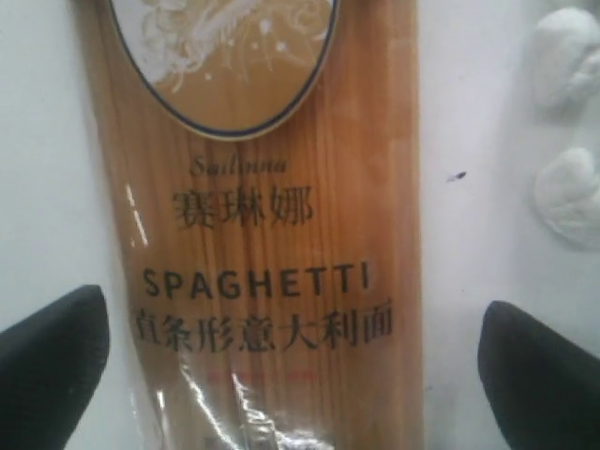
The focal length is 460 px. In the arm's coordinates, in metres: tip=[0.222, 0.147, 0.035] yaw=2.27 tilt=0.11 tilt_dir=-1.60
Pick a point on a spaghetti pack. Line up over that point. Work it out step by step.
Spaghetti pack: pixel (273, 233)
Where the gripper would land: (297, 327)
Gap right in the picture: about -0.007 m
Gap up in the picture: about 0.026 m
Picture right, in the arm's axes = (cos(yaw), sin(yaw)) = (cos(2.27), sin(2.27)) = (-0.644, 0.765)
Picture up, in the arm's axes = (-sin(yaw), cos(yaw)) = (-0.765, -0.644)
Move = gap right * picture right + gap up * picture up = -0.007 * (-0.644, 0.765) + 0.026 * (-0.765, -0.644) = (-0.015, -0.022) m
New position = tip + move = (0.222, 0.147) + (-0.015, -0.022) = (0.207, 0.125) m
Distance to move = sqrt((-0.015)^2 + (-0.022)^2) = 0.027 m
Lined up already (within 0.02 m)? 0.027 >= 0.02, so no
